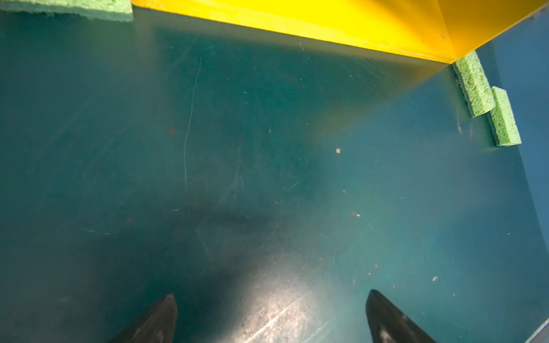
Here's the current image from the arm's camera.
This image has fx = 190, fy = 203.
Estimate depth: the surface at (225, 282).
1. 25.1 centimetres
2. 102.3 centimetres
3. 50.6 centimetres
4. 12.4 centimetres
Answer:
4
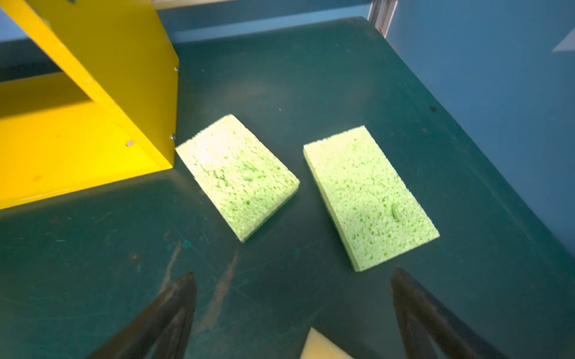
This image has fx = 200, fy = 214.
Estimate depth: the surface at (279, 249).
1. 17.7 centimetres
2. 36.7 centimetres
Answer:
1
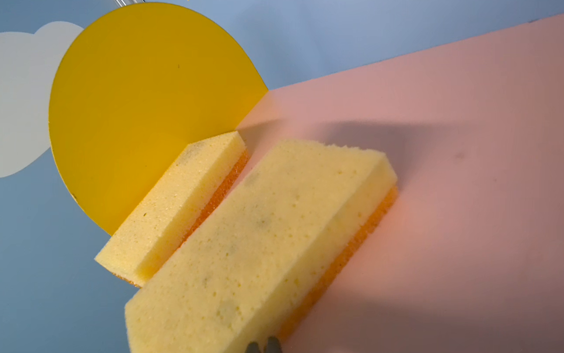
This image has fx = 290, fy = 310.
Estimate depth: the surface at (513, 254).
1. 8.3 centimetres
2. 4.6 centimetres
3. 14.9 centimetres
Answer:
1
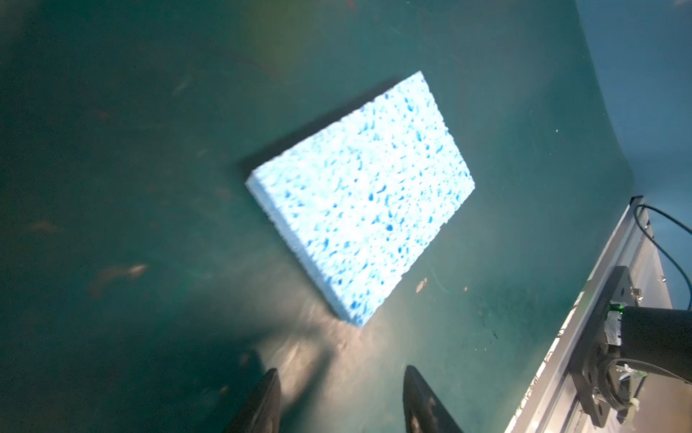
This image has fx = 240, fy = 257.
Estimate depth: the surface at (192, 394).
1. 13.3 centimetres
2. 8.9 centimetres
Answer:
2
